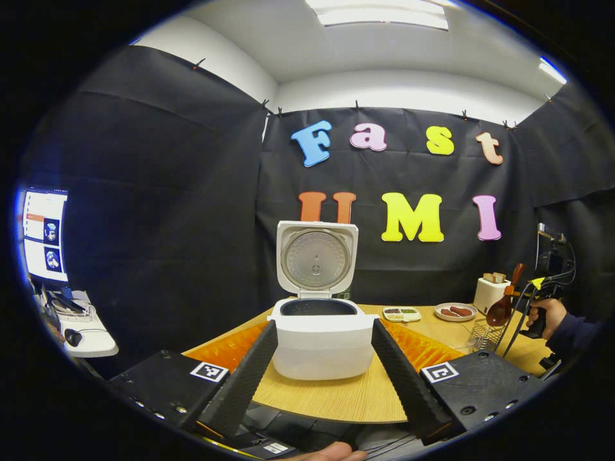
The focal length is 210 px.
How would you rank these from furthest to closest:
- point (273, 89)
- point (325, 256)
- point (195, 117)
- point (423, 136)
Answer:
point (273, 89) > point (423, 136) > point (195, 117) > point (325, 256)

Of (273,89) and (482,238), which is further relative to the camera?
(273,89)

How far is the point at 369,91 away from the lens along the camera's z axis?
1.391 meters

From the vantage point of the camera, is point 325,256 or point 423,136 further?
point 423,136

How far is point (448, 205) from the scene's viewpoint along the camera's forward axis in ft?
3.008

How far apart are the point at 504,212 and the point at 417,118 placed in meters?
0.882

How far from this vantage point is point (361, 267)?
1027mm

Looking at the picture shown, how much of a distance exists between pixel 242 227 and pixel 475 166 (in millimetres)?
1446

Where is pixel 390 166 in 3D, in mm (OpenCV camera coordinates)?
(470, -425, 1062)

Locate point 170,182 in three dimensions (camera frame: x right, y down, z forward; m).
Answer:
(-0.618, -0.240, 0.741)

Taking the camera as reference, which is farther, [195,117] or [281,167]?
[281,167]

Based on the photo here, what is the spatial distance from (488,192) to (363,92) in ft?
4.732

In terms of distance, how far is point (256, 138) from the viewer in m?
1.173

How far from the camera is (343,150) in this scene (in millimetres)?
1159

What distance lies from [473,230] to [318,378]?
1085mm

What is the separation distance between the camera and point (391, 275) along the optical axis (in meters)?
0.971

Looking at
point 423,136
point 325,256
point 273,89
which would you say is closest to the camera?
point 325,256

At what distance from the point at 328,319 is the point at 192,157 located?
958 mm

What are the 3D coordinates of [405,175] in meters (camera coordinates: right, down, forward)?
(0.547, -0.359, 1.023)

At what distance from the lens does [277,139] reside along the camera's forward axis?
4.076 feet

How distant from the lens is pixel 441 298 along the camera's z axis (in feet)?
2.853

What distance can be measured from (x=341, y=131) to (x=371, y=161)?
0.314 metres

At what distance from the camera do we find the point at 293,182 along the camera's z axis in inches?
48.29
